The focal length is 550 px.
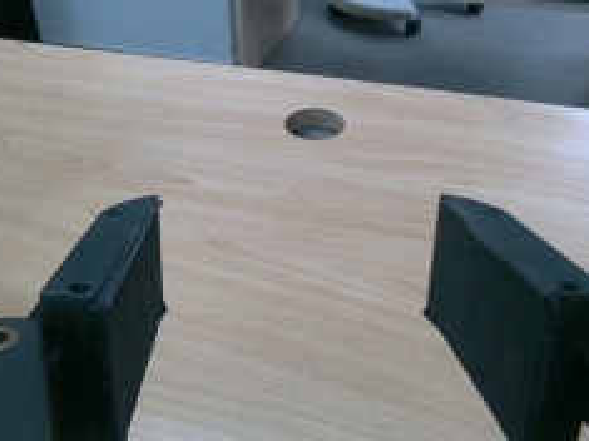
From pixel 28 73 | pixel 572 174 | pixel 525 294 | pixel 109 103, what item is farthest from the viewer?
pixel 28 73

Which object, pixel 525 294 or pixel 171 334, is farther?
pixel 171 334

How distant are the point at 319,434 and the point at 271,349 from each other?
0.165 feet

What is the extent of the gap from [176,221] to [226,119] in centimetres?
13.1

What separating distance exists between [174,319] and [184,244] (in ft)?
0.192

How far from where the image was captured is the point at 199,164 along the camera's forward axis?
0.404m

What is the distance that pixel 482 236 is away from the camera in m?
0.087

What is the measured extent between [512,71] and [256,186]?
62.37 inches

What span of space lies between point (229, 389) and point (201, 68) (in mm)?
351

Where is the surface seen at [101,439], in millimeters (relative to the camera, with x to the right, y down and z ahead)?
(-26, 30, 74)

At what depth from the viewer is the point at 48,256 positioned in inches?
13.05

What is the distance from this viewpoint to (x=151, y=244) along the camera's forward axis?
92 millimetres

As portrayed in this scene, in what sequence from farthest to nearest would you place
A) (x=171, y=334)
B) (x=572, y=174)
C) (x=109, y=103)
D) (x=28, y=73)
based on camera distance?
(x=28, y=73)
(x=109, y=103)
(x=572, y=174)
(x=171, y=334)

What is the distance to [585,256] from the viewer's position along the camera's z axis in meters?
0.334

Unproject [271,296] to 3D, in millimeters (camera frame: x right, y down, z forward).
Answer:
(-13, 43, 310)

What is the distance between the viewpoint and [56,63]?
538 mm

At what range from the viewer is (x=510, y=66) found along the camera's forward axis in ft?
5.778

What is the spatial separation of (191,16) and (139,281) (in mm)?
1663

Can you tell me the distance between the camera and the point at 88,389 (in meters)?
0.071

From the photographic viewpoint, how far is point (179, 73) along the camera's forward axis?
1.699 ft

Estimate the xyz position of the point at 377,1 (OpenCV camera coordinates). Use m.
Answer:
(0.289, -0.774, 1.916)

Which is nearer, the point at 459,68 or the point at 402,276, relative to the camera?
the point at 402,276

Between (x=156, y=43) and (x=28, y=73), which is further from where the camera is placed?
(x=156, y=43)
